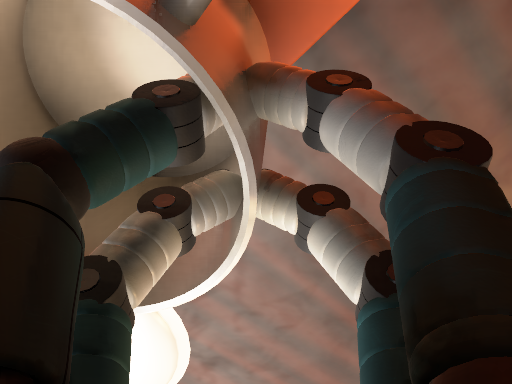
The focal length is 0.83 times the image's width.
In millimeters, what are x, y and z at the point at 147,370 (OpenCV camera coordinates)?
(-94, 155, 373)

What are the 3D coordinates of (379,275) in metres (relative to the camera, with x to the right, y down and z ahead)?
(0.030, 0.020, 0.103)

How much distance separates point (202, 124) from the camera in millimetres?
105

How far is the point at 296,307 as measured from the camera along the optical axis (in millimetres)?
346

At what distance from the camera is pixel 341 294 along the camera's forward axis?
0.338 meters

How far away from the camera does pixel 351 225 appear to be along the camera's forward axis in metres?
0.118

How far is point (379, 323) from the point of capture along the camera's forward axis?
0.094 meters

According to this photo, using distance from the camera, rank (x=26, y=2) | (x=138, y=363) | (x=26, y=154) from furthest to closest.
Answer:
(x=138, y=363) > (x=26, y=2) > (x=26, y=154)

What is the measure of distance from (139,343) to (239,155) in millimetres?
293

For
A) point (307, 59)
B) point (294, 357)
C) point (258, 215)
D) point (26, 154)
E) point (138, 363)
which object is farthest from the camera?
point (294, 357)

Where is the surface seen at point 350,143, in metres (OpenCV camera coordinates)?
(0.021, -0.011, 0.093)

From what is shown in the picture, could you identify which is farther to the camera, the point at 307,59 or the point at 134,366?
the point at 134,366

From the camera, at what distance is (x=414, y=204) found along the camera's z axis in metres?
0.069

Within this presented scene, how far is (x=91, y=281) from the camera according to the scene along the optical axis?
101 millimetres

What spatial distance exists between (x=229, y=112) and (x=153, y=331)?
0.290 metres

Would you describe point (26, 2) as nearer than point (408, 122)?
No

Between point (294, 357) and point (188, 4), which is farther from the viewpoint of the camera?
point (294, 357)

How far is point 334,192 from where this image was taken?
130 millimetres

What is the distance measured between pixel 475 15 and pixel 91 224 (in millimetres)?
206

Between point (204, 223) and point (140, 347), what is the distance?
0.261 m

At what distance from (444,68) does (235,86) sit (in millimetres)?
167

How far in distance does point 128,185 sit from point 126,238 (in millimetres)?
26

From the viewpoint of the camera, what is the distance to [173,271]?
0.494 feet
